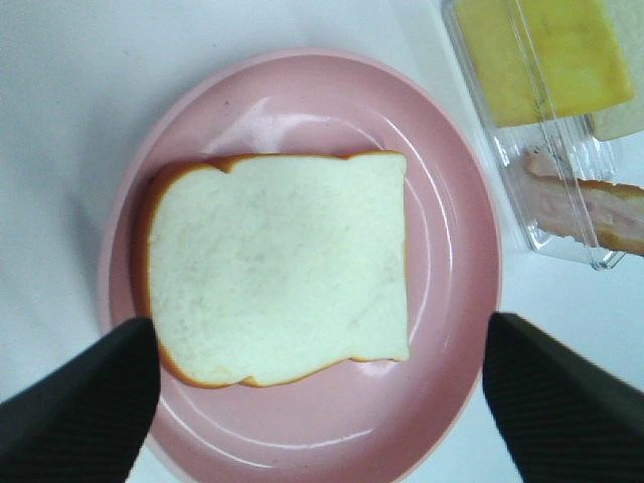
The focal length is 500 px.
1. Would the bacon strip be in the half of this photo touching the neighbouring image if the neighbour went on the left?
no
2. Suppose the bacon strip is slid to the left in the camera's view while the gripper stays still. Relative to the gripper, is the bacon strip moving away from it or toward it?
toward it
